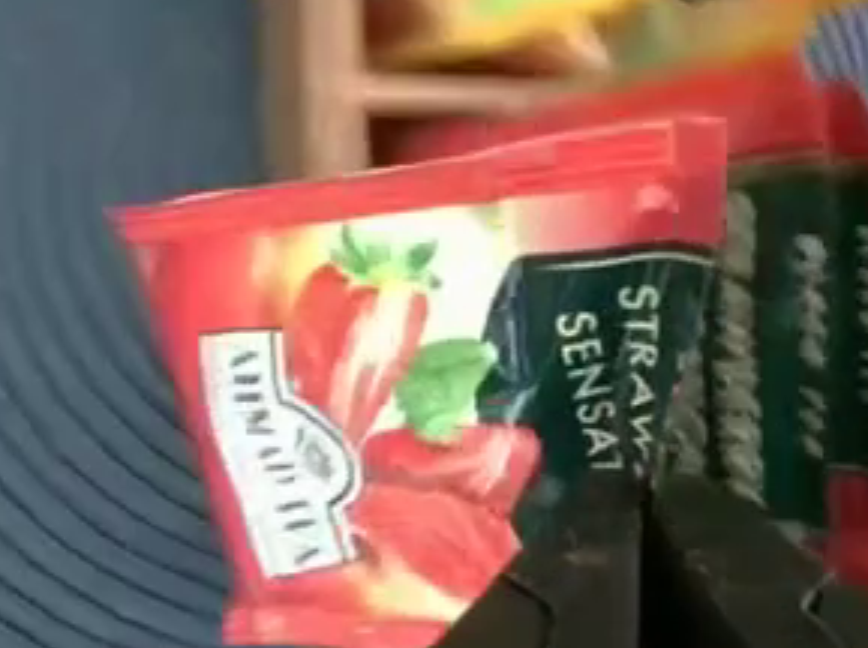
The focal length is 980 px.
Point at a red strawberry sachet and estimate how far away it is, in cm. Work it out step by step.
Location: (430, 319)
Endpoints: (198, 443), (680, 363)
Size in the image = sqrt((680 - 198)**2 + (443 - 363)**2) = 489 px
True size ~ 5.6 cm
Distance from the camera = focal length * true size / size in the image = 980 * 5.6 / 489 = 11.2 cm
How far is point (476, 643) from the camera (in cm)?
6.5
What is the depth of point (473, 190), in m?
0.101
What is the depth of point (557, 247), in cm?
10.0
